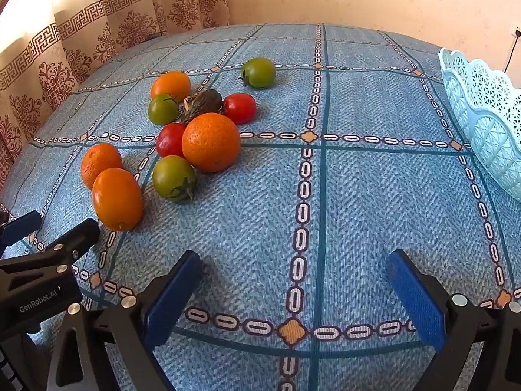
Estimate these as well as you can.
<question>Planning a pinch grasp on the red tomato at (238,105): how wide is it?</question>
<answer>Approximately 2.5 cm.</answer>
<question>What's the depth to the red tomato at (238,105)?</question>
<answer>Estimated at 16.5 cm.</answer>
